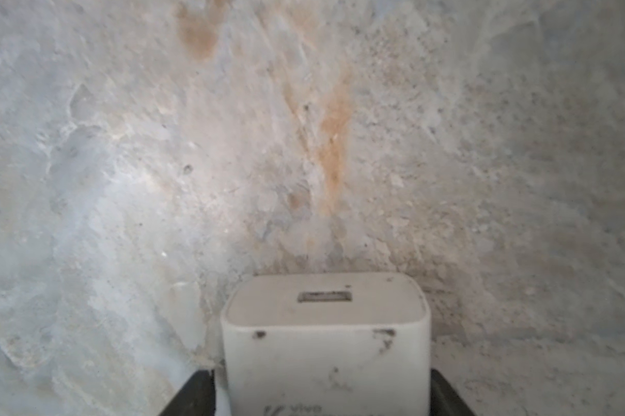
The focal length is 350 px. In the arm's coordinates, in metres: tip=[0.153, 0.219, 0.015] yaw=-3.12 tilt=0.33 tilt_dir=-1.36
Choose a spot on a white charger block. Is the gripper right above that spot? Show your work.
White charger block: at (325, 370)
Where the gripper would land: (313, 387)
Gap right in the image ~ 0.003 m
Gap up in the image ~ 0.017 m
Image right, in the arm's axes = (cos(yaw), sin(yaw)) = (cos(-3.12), sin(-3.12)) = (-1.000, -0.022)
Image up, in the arm's axes = (-sin(yaw), cos(yaw)) = (0.022, -1.000)
Move = gap right * image right + gap up * image up = 0.003 * (-1.000, -0.022) + 0.017 * (0.022, -1.000) = (-0.003, -0.017) m
Goal = tip + move = (0.153, 0.219) + (-0.003, -0.017) = (0.150, 0.202) m
Length of the move = sqrt((-0.003)**2 + (-0.017)**2) = 0.017 m
Lined up (within 0.02 m)? 0.017 < 0.02, so yes
